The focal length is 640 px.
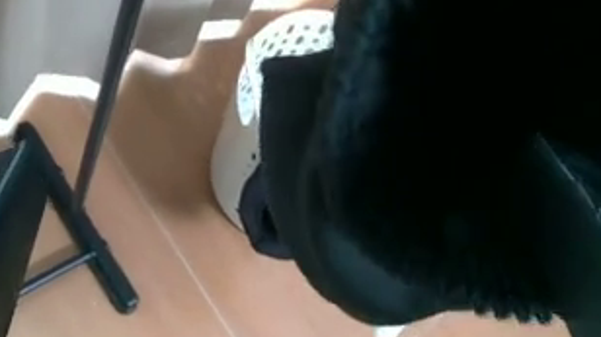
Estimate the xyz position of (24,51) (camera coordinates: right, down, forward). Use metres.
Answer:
(-0.437, -0.186, 0.968)

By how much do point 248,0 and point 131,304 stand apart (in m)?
0.588

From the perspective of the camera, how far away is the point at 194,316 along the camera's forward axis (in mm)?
1166

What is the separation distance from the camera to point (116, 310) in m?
1.110

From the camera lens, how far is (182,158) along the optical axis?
131.8 cm

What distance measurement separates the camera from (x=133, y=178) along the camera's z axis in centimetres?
124.8

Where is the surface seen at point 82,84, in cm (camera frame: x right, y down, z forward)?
(-40.4, -15.6, 114.6)

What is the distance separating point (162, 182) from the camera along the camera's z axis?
1.272 m

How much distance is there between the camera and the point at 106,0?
0.956m

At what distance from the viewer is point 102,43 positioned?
1058 millimetres

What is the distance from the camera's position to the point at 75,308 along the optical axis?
1079 millimetres

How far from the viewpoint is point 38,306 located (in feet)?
3.441

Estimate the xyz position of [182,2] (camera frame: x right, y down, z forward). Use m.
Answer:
(-0.202, -0.282, 1.070)
